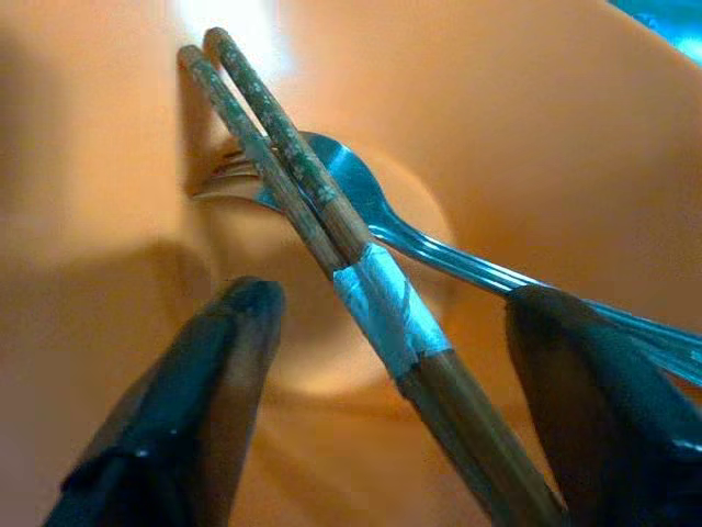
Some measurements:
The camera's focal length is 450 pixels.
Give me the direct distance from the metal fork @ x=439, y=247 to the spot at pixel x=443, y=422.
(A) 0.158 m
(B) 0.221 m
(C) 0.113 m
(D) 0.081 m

D

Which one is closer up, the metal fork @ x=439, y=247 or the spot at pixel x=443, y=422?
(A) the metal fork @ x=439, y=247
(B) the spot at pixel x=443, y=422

B

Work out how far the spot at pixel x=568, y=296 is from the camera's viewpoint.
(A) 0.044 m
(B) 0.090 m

B

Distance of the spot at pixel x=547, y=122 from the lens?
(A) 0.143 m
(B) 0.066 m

A

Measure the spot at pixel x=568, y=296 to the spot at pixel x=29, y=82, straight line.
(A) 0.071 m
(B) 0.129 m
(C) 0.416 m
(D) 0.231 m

B

